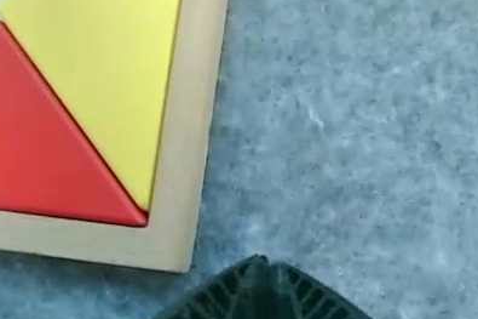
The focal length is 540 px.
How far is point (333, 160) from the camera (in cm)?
13.9
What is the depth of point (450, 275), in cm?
13.3
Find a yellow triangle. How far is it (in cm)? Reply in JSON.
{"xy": [92, 18], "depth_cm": 13.9}
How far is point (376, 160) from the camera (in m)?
0.138
